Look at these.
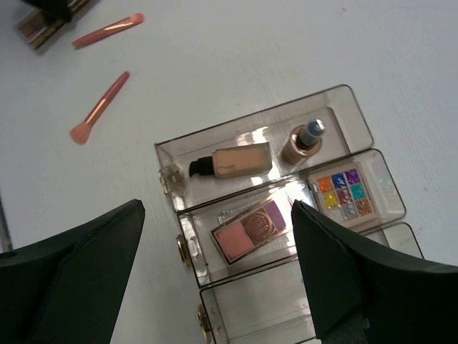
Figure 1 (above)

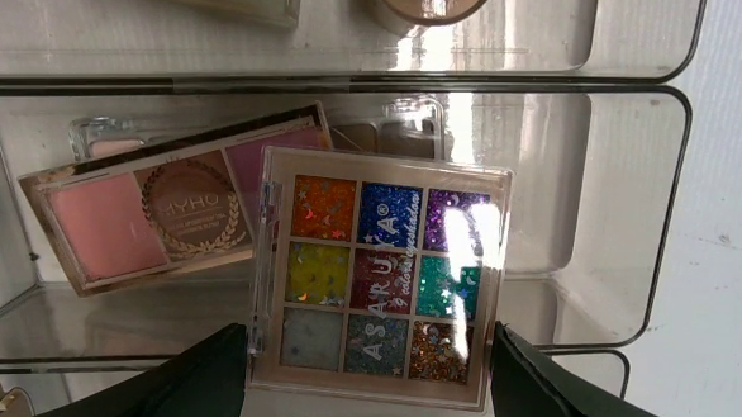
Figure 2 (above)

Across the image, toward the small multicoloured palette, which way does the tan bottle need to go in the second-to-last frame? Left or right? Right
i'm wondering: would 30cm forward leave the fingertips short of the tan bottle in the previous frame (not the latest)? Nope
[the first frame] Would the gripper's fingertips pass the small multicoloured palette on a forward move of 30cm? Yep
